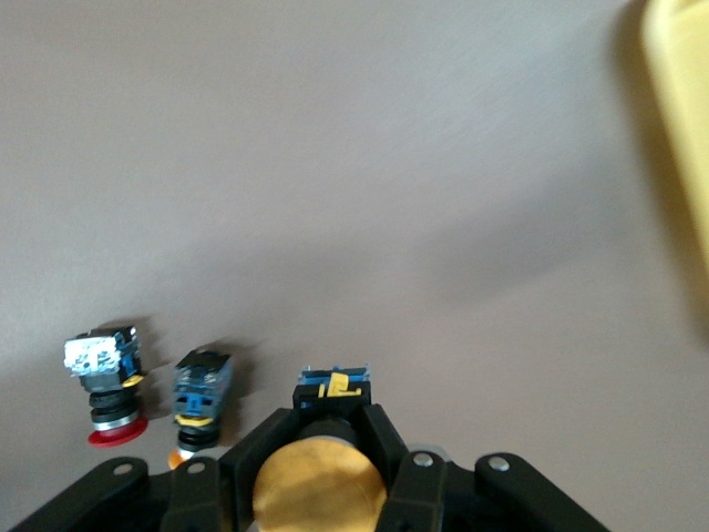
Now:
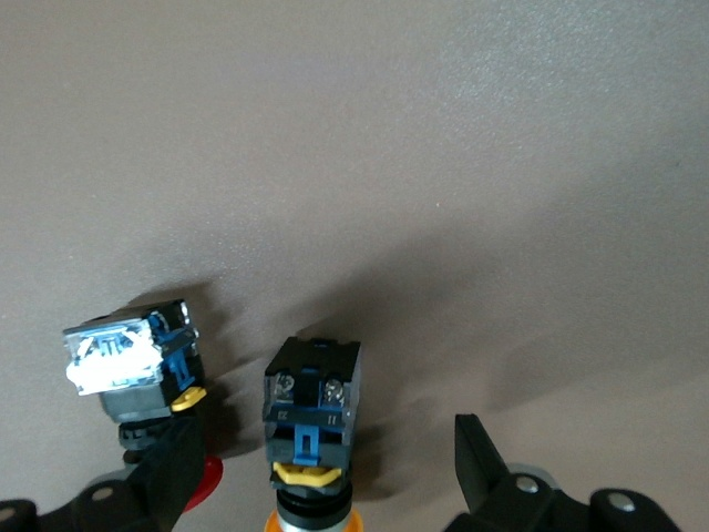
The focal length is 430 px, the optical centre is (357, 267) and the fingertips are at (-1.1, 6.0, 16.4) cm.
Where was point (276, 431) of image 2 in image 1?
[178, 398]
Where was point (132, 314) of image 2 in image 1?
[104, 333]
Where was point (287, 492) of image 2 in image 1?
[183, 432]
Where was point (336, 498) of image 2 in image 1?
[210, 435]
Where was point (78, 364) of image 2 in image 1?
[70, 360]
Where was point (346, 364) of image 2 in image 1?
[218, 365]
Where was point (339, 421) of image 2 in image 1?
[211, 393]
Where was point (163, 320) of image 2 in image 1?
[122, 337]
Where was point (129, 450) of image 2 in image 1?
[95, 408]
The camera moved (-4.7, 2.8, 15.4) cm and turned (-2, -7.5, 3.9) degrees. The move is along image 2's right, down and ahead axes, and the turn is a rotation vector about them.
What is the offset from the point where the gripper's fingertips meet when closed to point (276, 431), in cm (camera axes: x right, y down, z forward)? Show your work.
Match in image 1: (178, 398)
Lens distortion: small
With the camera's turn undone = (178, 398) rotated by (2, 7.5, -3.9) degrees = (251, 386)
Disparity in y = 386 - 431 = -45 px
Pixels from centre = 386 - 267 = 119 px
Depth = (focal length * move down - pixels from centre * move ahead) / disparity = (430 * 2.8 - 119 * 15.4) / (-45) = (1204 - 1832.6) / (-45) = -628.6 / (-45) = 14.0 cm
Right of the camera = (x - centre x) * depth / focal length = (276 - 357) * 14.0 / 430 = -2.6 cm
Down from the camera = (y - centre y) * depth / focal length = (431 - 267) * 14.0 / 430 = 5.3 cm
Offset = (right, down, depth) - fingertips = (-2.6, 5.3, 14.0) - (-1.1, 6.0, 16.4) = (-1.5, -0.7, -2.4) cm
Between the fingers? yes
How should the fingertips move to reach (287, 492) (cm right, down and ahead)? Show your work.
Match in image 1: (183, 432)
Lens distortion: small
With the camera's turn undone = (183, 432) rotated by (2, 7.5, -3.9) degrees = (258, 418)
Disparity in y = 418 - 492 = -74 px
Pixels from centre = 418 - 267 = 151 px
Depth = (focal length * move down - pixels from centre * move ahead) / disparity = (430 * 2.8 - 151 * 15.4) / (-74) = (1204 - 2325.4) / (-74) = -1121.4 / (-74) = 15.2 cm
Right of the camera = (x - centre x) * depth / focal length = (287 - 357) * 15.2 / 430 = -2.5 cm
Down from the camera = (y - centre y) * depth / focal length = (492 - 267) * 15.2 / 430 = 8.0 cm
Offset = (right, down, depth) - fingertips = (-2.5, 8.0, 15.2) - (-1.1, 6.0, 16.4) = (-1.4, 2.0, -1.2) cm
Between the fingers? no
